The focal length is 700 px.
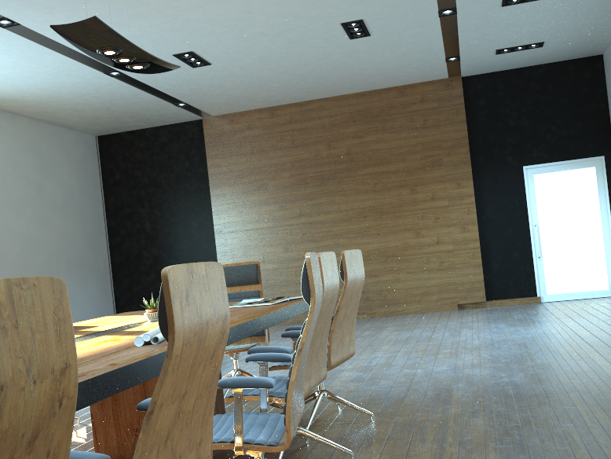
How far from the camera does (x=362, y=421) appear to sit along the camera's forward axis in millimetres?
4502

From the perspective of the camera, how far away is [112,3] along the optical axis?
6.72 metres

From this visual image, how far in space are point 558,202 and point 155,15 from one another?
6877mm

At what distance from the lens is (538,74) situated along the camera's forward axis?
10978 mm

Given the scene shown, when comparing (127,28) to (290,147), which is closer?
(127,28)

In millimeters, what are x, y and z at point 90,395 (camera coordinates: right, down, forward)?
(-675, 522, 2170)

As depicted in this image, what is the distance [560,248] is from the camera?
35.7 ft

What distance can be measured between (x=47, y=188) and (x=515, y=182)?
7.43 metres

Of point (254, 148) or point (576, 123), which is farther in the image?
point (254, 148)

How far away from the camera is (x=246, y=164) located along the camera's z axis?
11976 mm

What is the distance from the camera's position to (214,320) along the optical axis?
204 centimetres

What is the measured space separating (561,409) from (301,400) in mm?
2077

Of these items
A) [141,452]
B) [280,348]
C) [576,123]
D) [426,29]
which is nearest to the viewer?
[141,452]

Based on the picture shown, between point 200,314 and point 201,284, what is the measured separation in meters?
0.09

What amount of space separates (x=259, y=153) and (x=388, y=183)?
7.44 ft

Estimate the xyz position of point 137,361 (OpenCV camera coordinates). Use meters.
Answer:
(-0.60, 0.48, 2.49)

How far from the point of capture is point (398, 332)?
9.10 m

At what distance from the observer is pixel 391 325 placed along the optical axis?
9931mm

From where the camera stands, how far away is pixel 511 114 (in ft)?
36.3

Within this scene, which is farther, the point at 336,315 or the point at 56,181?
the point at 56,181

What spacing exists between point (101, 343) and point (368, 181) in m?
8.47

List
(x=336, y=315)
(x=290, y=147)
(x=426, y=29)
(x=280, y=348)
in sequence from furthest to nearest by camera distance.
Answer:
1. (x=290, y=147)
2. (x=426, y=29)
3. (x=336, y=315)
4. (x=280, y=348)

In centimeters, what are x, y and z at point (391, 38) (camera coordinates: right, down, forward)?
(108, -239, 881)
